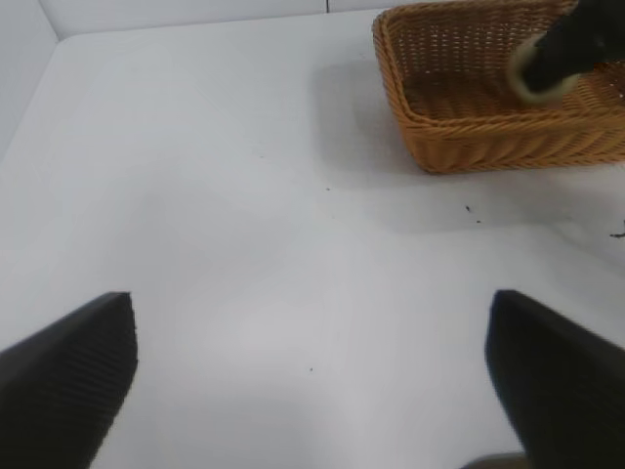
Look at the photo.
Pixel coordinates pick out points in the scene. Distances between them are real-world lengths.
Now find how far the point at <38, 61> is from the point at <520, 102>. My estimate is 50.4 centimeters.
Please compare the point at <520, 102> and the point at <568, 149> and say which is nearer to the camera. It looks like the point at <568, 149> is nearer.
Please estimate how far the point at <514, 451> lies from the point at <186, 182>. I'd say 32.6 centimeters.
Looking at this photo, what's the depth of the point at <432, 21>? Around 47.9 centimeters.
